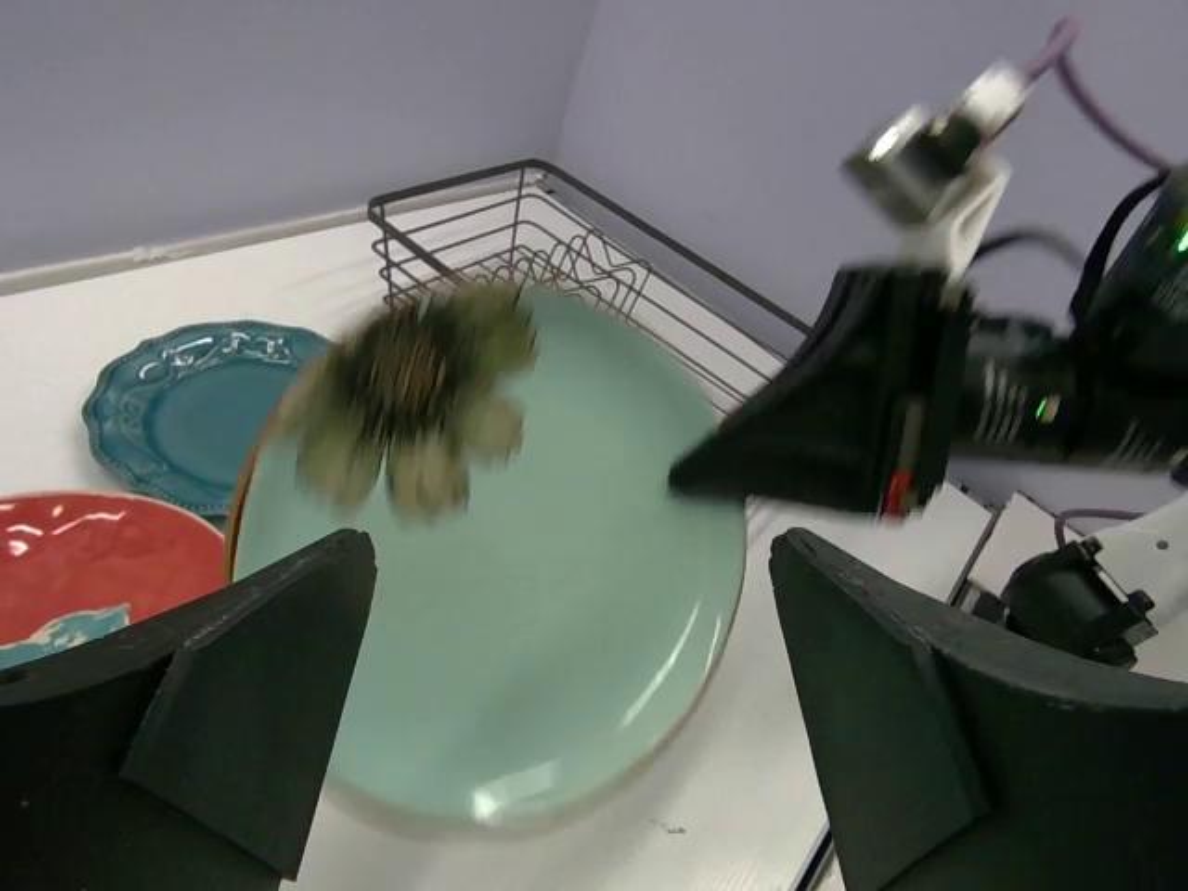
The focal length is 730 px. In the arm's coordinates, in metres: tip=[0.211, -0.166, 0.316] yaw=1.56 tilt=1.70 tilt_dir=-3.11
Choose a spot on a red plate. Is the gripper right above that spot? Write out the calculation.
Red plate: pixel (93, 561)
Spot straight below the gripper: (458, 791)
Gap right in the image: about -0.211 m
Gap up in the image: about 0.167 m
Image right, in the arm's axes = (cos(yaw), sin(yaw)) = (cos(1.56), sin(1.56)) = (0.011, 1.000)
Image up, in the arm's axes = (-sin(yaw), cos(yaw)) = (-1.000, 0.011)
Move = gap right * image right + gap up * image up = -0.211 * (0.011, 1.000) + 0.167 * (-1.000, 0.011) = (-0.169, -0.209) m
New position = tip + move = (0.211, -0.166) + (-0.169, -0.209) = (0.042, -0.375) m
Length of the move = sqrt((-0.169)^2 + (-0.209)^2) = 0.269 m
Lined up (within 0.02 m)? 0.269 >= 0.02, so no
